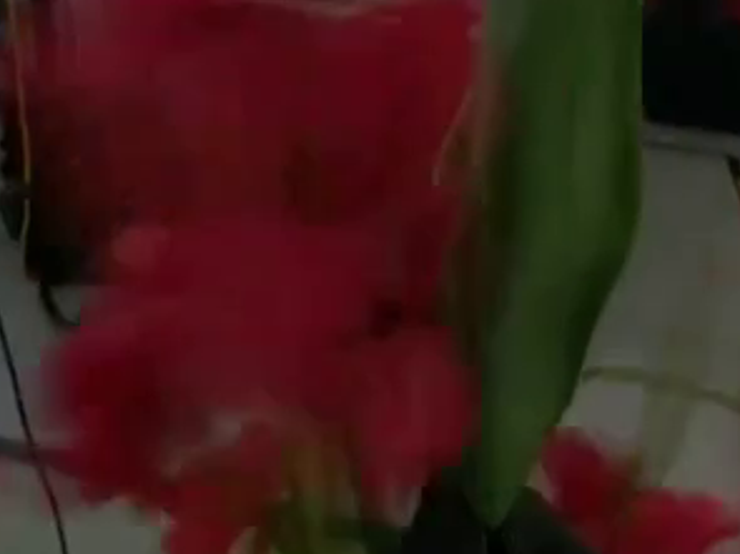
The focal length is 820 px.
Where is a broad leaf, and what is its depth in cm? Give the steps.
Pixel: (540, 224)
Endpoints: (486, 222), (636, 228)
Size in pixels = √((636 - 486)² + (228 - 222)²) = 150 px
Actual size ≈ 1.8 cm
Distance = focal length · actual size / size in pixels = 820 · 1.8 / 150 = 9.8 cm
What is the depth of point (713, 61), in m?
4.750
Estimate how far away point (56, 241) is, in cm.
234.4
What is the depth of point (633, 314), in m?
2.795
